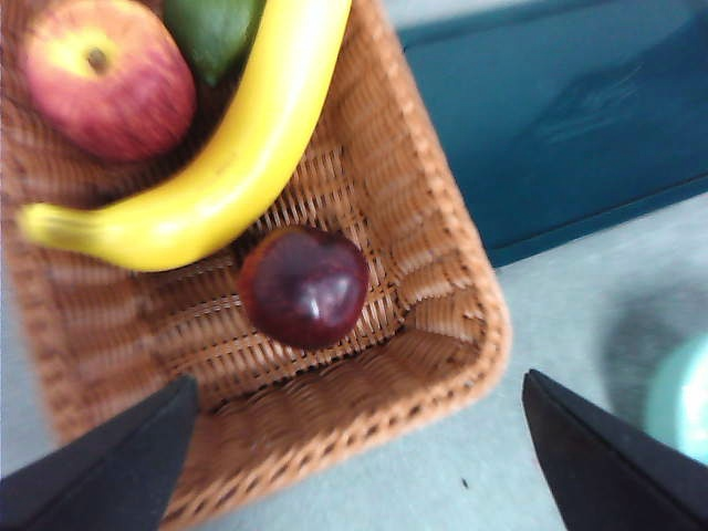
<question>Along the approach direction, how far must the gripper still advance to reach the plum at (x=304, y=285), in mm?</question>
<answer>91 millimetres or so.</answer>
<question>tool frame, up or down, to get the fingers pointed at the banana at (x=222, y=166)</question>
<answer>To aim directly at the banana at (x=222, y=166), the end effector must shift, in its own frame, up.</answer>
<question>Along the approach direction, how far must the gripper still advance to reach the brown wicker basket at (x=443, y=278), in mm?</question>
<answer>127 millimetres or so.</answer>
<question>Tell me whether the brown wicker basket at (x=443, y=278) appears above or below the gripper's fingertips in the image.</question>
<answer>In the image, the brown wicker basket at (x=443, y=278) is above the gripper's fingertips.</answer>
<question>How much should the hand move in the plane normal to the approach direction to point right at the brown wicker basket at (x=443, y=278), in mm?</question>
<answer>The in-plane displacement from the gripper axis to the brown wicker basket at (x=443, y=278) amounts to 39 millimetres to the right and 22 millimetres down.</answer>
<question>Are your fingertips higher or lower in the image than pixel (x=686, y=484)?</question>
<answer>The fingertips are higher in the image.</answer>
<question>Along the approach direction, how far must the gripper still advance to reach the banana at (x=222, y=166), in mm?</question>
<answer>132 millimetres or so.</answer>
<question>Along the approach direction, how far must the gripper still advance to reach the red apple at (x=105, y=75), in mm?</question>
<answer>120 millimetres or so.</answer>
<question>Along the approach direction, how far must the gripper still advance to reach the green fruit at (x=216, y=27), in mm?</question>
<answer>161 millimetres or so.</answer>
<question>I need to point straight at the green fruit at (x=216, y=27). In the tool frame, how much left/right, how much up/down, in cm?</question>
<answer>To center the green fruit at (x=216, y=27) on the tool axis, the gripper moves 7.1 centimetres to the left and 9.4 centimetres up.</answer>
